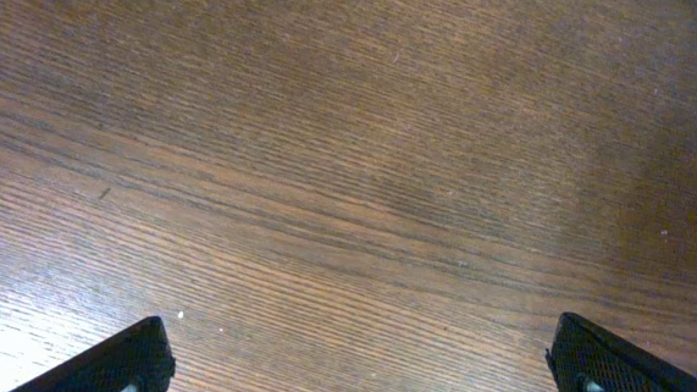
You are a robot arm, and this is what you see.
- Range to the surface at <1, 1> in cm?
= 16.7
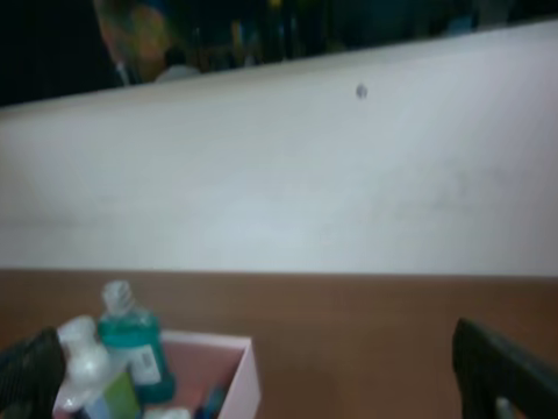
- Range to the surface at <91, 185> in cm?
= 77.2
